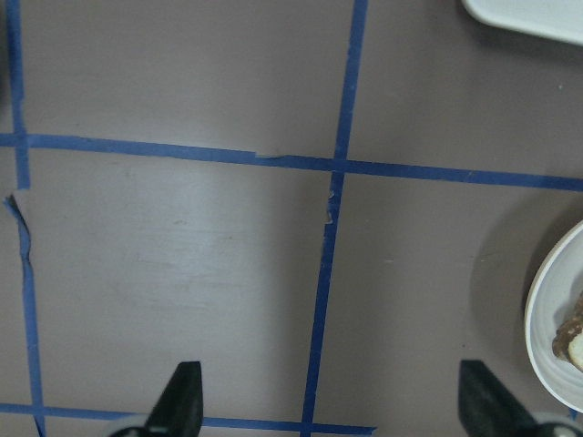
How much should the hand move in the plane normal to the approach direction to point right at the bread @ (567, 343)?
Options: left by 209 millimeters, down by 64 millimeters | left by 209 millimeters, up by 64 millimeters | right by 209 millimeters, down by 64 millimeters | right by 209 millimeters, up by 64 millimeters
right by 209 millimeters, down by 64 millimeters

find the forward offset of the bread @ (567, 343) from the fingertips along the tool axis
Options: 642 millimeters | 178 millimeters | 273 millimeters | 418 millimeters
178 millimeters

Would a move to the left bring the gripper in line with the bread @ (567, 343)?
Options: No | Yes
No

